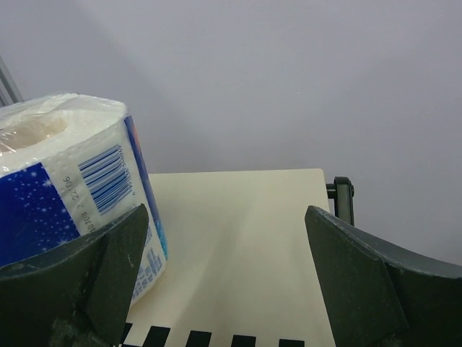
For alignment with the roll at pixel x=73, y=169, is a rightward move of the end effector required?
nope

